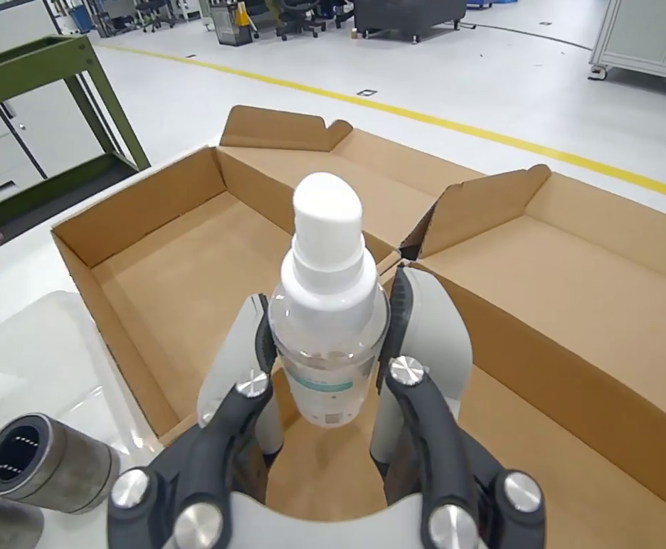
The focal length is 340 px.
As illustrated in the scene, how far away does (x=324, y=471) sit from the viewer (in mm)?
227

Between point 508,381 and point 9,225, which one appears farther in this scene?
point 9,225

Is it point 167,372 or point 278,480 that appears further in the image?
point 167,372

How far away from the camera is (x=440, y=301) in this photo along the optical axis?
110 millimetres

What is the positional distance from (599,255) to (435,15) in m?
3.640

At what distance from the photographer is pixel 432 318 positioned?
0.348 feet

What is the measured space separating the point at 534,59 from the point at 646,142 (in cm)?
141.7

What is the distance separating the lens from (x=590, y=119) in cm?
183.0

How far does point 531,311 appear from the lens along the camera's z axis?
0.723ft

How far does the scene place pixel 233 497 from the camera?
61 mm

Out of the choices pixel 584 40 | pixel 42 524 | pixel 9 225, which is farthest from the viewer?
pixel 584 40

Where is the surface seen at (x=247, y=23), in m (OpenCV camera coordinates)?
(-0.934, -2.684, 3.707)

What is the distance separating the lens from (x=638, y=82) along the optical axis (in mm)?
2180

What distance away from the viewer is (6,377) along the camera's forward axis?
9.66 inches

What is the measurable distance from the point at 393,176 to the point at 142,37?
19.432ft

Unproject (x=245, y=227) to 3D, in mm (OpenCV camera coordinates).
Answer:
(-113, -58, 428)

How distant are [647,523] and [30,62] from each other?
992 mm

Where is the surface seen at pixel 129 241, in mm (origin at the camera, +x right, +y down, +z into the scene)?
(-259, -42, 432)

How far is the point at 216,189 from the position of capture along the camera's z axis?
0.478 metres

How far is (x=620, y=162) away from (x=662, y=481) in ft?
6.123

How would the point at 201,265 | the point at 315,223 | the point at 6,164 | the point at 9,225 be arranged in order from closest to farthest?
the point at 315,223
the point at 201,265
the point at 9,225
the point at 6,164

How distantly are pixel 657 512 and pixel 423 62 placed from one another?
124.51 inches

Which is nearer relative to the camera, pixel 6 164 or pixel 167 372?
pixel 167 372
